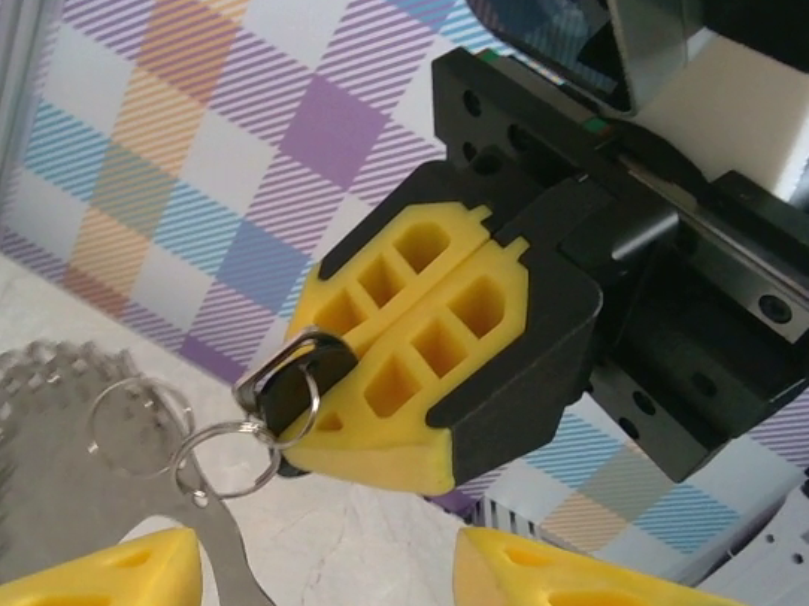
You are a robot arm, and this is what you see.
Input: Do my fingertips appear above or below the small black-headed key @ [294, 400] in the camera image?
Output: below
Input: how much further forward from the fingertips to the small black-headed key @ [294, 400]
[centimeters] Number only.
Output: 3.4
